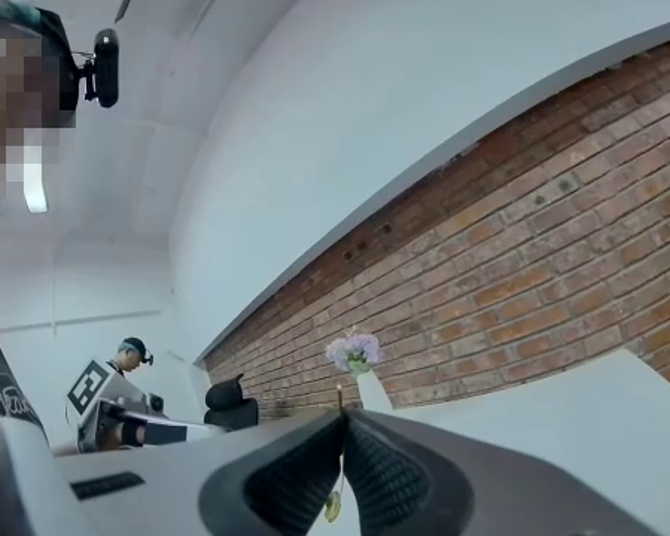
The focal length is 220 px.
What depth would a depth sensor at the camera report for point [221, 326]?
147.1 centimetres
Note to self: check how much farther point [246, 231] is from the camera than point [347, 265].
28.4 centimetres
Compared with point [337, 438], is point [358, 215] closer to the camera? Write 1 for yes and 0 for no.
0
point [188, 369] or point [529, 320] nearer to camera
point [529, 320]
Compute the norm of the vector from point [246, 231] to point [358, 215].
71.5 centimetres
